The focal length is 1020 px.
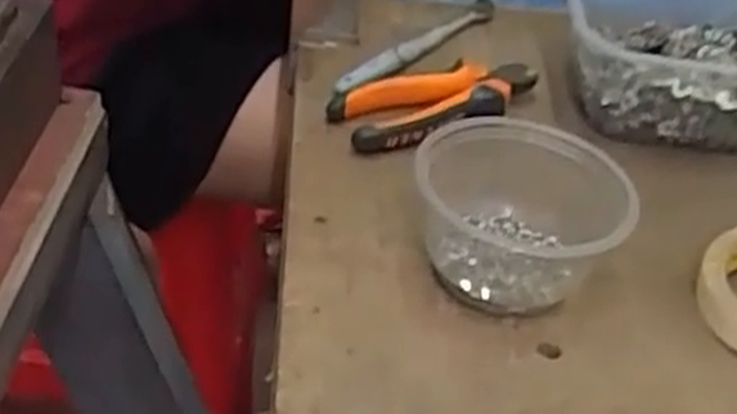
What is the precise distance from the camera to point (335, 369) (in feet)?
1.631

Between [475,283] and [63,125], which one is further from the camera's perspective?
[63,125]

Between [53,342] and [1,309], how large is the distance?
12.05 inches

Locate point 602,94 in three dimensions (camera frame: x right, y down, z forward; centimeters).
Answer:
(15.1, -7.3, 66.4)

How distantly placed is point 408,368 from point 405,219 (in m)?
0.104

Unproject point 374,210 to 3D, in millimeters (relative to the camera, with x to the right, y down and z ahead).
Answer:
(4, 2, 592)

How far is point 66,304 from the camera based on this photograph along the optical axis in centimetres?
81.7

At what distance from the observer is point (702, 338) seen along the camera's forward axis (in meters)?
0.551

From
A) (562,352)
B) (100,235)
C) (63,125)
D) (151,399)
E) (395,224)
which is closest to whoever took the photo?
(562,352)

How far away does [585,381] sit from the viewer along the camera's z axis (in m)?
0.515

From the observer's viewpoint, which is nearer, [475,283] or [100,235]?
[475,283]

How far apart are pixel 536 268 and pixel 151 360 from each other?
16.82 inches

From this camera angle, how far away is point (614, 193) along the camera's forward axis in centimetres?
55.3

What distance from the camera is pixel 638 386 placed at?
1.702ft

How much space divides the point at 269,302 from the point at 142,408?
2.033 feet

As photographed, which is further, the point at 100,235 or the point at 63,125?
the point at 100,235

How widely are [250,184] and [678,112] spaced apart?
469 millimetres

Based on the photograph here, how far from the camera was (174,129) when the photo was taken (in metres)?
0.975

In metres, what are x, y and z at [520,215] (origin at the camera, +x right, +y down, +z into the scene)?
(0.086, 0.005, 0.578)

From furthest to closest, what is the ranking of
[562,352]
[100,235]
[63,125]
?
[100,235] → [63,125] → [562,352]

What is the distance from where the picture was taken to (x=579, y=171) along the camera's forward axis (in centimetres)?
56.6

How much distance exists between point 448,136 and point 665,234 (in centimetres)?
14.8

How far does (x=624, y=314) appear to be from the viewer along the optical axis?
0.564 m
